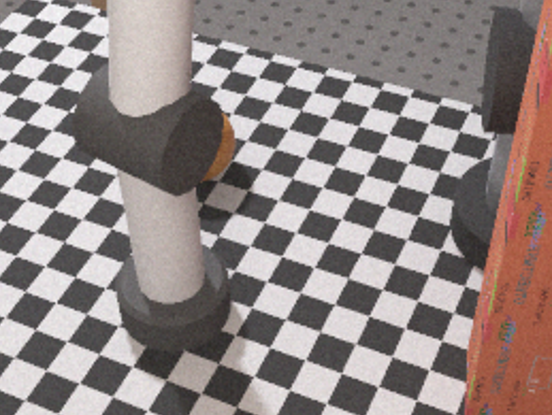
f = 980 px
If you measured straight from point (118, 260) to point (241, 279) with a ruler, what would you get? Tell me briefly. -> About 9.0 centimetres.
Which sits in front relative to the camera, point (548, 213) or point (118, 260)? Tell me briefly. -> Point (548, 213), I think.
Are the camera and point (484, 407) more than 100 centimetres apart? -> No.
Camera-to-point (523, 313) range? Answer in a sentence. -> It's roughly 52.2 centimetres from the lens.
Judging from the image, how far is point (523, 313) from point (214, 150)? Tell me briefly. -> Close to 19.0 centimetres.
